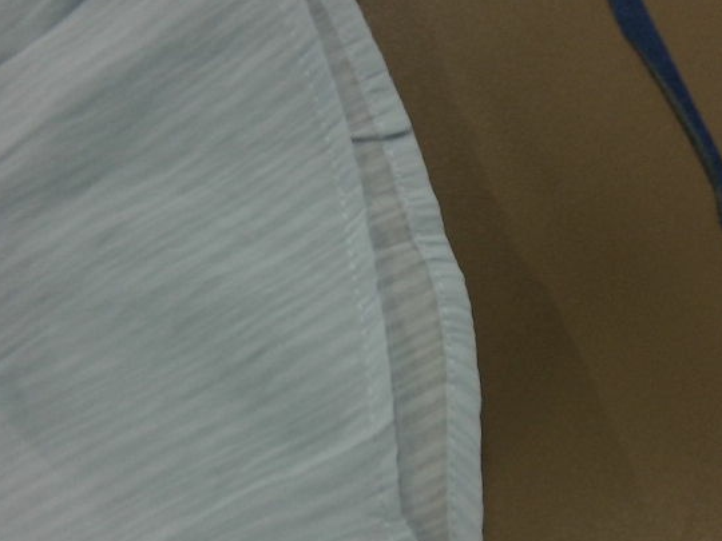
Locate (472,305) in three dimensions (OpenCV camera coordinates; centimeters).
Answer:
(3.4, 1.1, 18.8)

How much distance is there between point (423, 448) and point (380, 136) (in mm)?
92

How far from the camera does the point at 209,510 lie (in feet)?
0.578

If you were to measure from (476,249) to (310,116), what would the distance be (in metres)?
0.064

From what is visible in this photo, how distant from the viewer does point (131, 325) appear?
184 mm

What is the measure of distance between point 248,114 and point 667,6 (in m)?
0.133

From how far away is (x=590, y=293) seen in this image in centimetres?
18.7

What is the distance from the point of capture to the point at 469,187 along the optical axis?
18.8 cm

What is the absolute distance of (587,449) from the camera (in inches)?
7.35

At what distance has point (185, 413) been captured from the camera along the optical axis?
0.181 meters

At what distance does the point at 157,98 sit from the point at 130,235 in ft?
0.135

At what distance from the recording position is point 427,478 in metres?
0.172

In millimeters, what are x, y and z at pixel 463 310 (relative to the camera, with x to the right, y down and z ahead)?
(30, 12, 183)

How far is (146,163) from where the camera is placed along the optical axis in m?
0.183

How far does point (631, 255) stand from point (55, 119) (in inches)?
6.95

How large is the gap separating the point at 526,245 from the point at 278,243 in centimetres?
7.5

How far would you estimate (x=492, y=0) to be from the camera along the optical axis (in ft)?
0.618

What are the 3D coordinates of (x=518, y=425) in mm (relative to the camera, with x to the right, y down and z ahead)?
(48, 47, 187)
